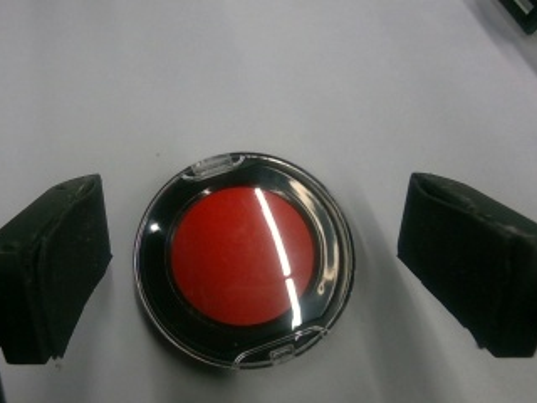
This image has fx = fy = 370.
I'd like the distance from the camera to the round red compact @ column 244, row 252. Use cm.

~10 cm

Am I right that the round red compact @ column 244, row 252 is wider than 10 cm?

no

